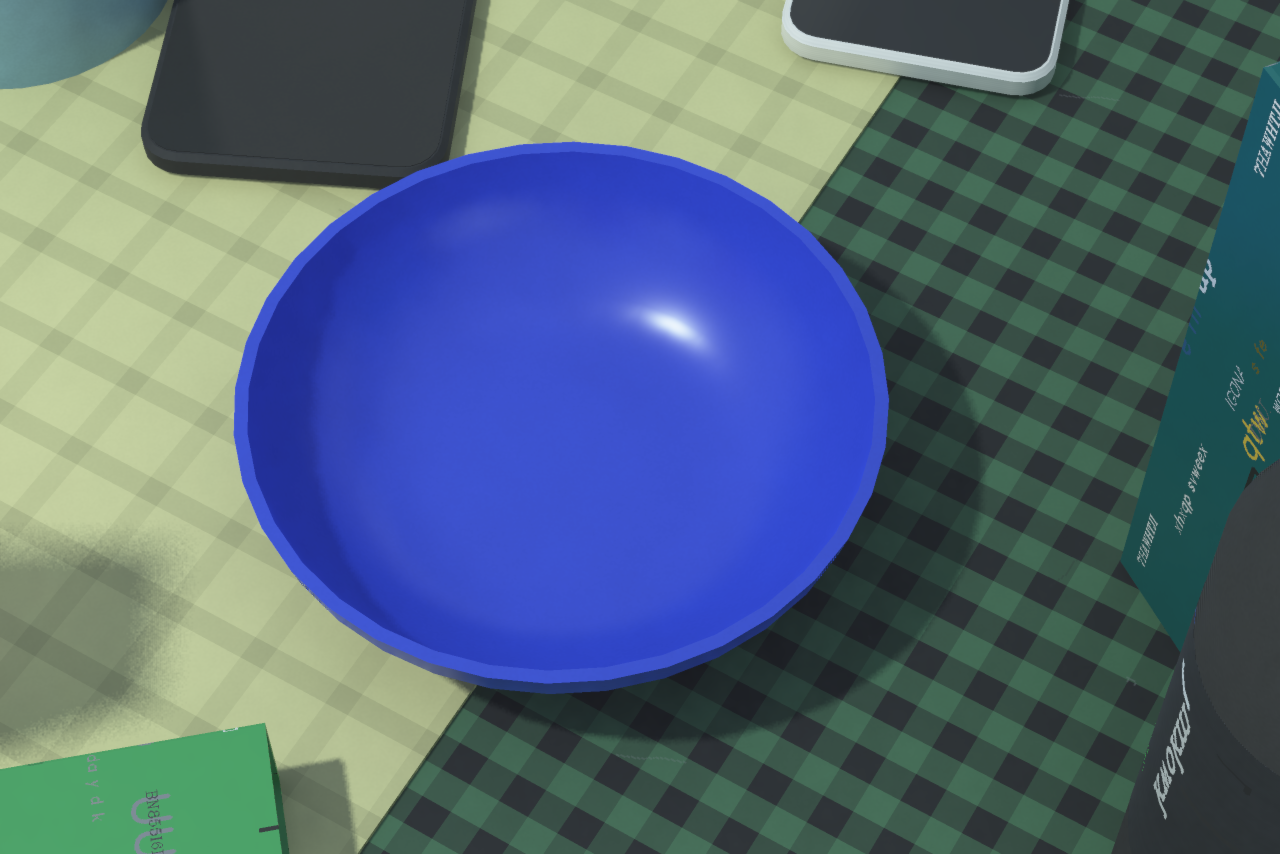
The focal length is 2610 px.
what depth is the bowl at [561, 416] at
1. 118.2 cm 2. 31.5 cm 3. 61.0 cm
Answer: 3
What's the actual width across the bowl at [561, 416]?
1. 14.2 cm 2. 27.9 cm 3. 19.9 cm
Answer: 1
